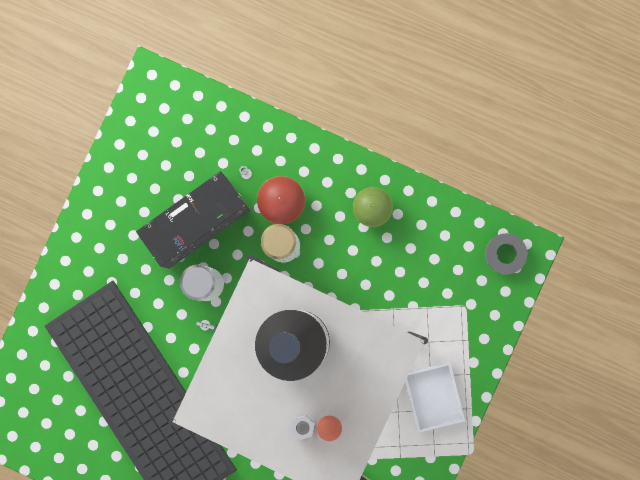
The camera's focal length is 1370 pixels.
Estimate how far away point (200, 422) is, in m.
1.651
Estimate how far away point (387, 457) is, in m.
2.158
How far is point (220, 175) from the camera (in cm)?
209.1
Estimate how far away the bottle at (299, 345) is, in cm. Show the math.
True size: about 7.9 cm
Endpoints: (255, 345), (329, 345)
Size in pixels = 329 - 255 = 74 px
Distance from the camera = focal length * true size / size in pixels = 1370 * 7.9 / 74 = 146.3 cm
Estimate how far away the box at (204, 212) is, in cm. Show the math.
True size: about 15.8 cm
Endpoints: (150, 251), (235, 191)
Size in pixels = sqrt((235 - 150)^2 + (251 - 191)^2) = 104 px
Distance from the camera = focal length * true size / size in pixels = 1370 * 15.8 / 104 = 208.1 cm
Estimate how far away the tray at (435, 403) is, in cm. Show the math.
True size: about 9.2 cm
Endpoints: (427, 368), (441, 426)
Size in pixels = sqrt((441 - 427)^2 + (426 - 368)^2) = 60 px
Distance from the camera = focal length * true size / size in pixels = 1370 * 9.2 / 60 = 210.1 cm
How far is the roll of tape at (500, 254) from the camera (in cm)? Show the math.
True size: about 6.4 cm
Endpoints: (485, 254), (526, 254)
Size in pixels = 526 - 485 = 41 px
Distance from the camera = focal length * true size / size in pixels = 1370 * 6.4 / 41 = 213.9 cm
